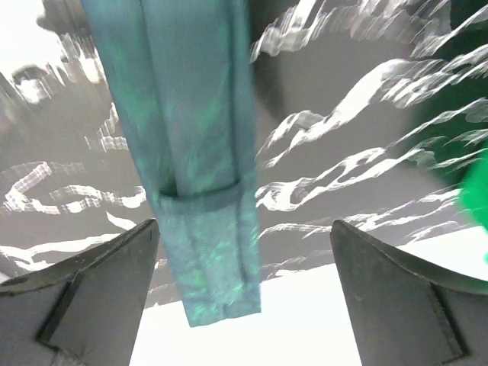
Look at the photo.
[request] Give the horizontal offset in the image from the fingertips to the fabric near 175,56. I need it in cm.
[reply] left 2.8 centimetres
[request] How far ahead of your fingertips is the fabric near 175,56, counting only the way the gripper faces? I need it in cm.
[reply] 3.9 centimetres
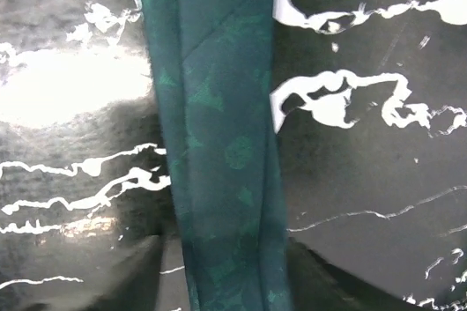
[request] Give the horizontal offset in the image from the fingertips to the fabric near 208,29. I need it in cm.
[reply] left 0.4 centimetres
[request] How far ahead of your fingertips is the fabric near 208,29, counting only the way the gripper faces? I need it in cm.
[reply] 3.6 centimetres
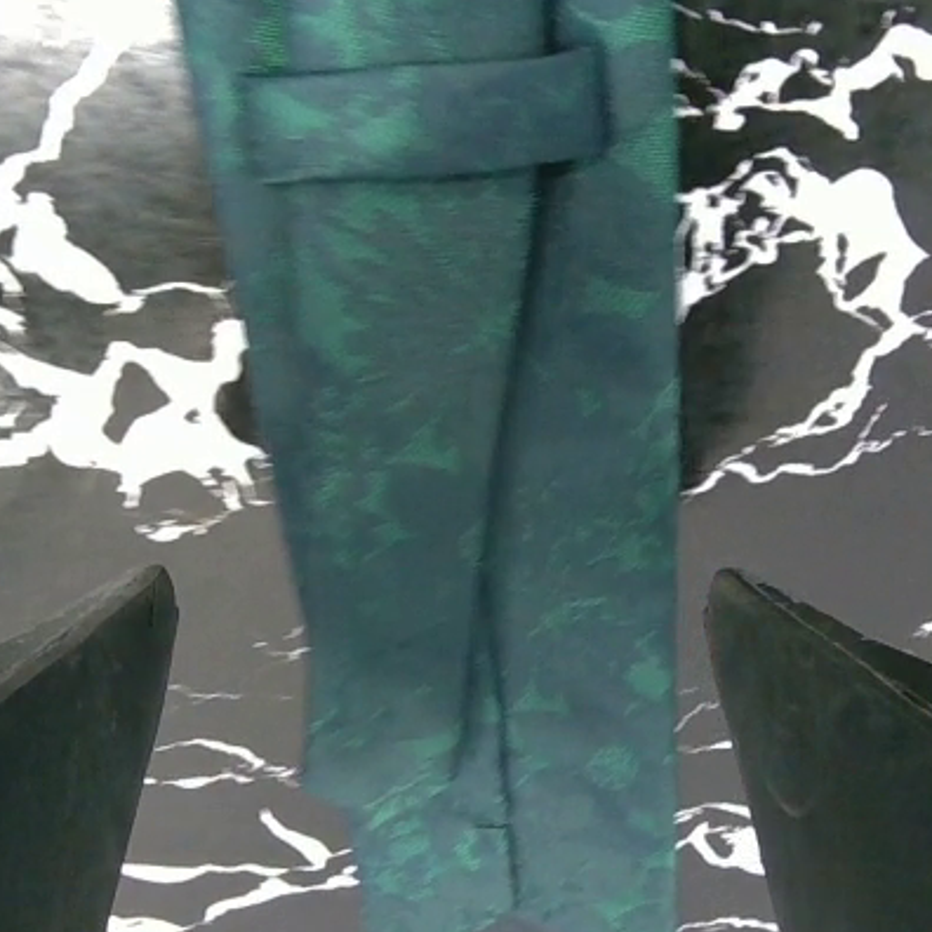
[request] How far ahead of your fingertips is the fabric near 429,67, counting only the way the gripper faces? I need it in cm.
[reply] 2.7 centimetres
